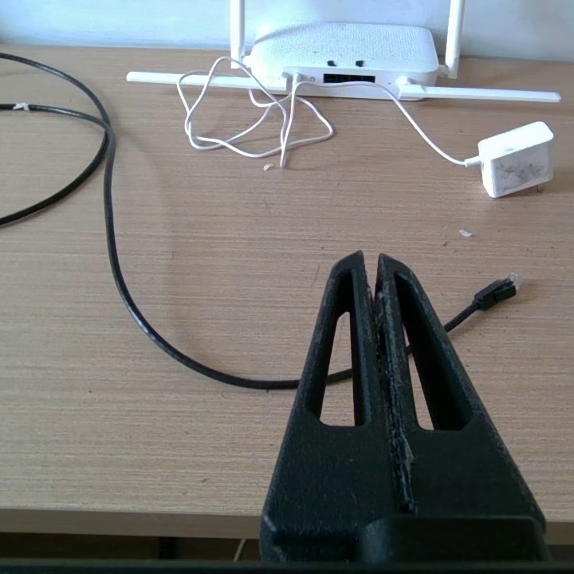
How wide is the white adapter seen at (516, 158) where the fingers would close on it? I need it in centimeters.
6.0 centimeters
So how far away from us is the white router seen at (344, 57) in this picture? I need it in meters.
0.571 meters
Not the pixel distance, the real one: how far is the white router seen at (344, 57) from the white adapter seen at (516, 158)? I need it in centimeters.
24.5 centimeters
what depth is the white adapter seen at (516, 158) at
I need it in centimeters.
43.0 centimeters
